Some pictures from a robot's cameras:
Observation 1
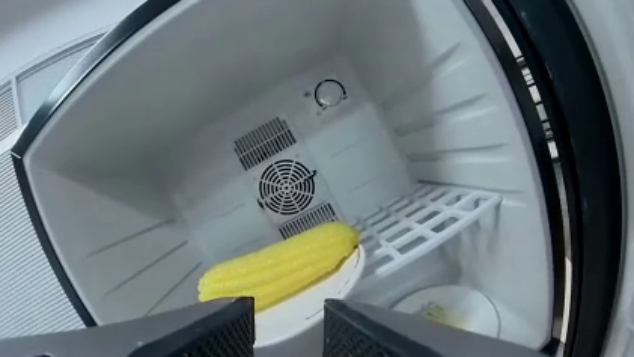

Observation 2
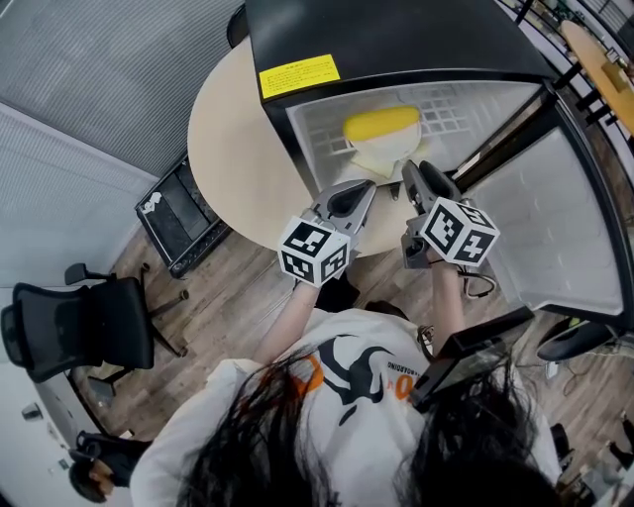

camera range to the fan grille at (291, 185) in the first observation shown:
31.8 cm.
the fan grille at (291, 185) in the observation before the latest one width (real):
8.0 cm.
